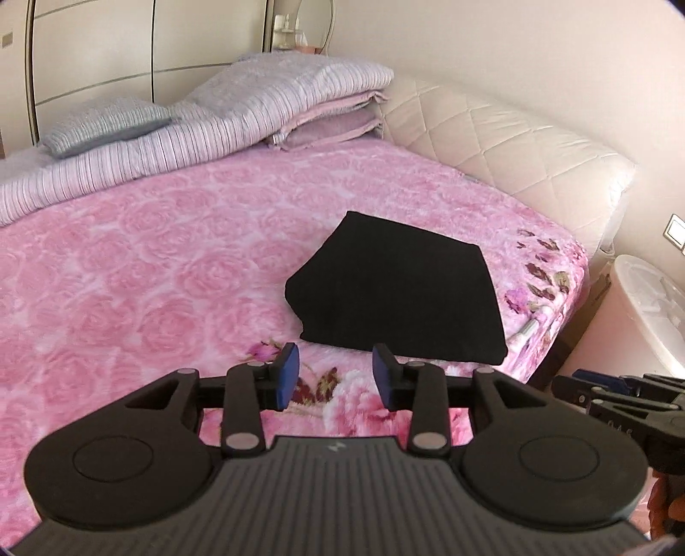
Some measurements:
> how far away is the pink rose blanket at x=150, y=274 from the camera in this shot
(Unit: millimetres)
The camera is 458 mm from the pink rose blanket at x=150, y=274.
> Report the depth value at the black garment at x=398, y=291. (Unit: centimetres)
I'd say 42 cm.
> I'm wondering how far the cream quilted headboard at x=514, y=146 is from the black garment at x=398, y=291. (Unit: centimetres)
Roughly 68 cm.
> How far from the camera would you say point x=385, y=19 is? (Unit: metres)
1.12 m.
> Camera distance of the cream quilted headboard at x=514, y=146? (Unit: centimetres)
Looks like 77 cm.
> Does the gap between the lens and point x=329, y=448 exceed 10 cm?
No
